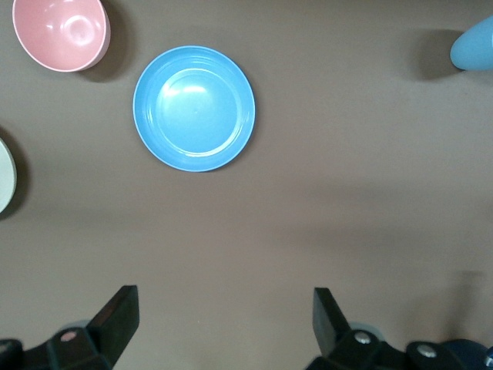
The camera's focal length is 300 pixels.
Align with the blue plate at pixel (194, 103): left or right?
Left
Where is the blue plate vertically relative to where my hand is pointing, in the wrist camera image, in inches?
6.2 in up
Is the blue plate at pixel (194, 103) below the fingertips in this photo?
No
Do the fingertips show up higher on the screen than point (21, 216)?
No
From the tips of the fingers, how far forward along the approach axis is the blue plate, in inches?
About 13.9 in
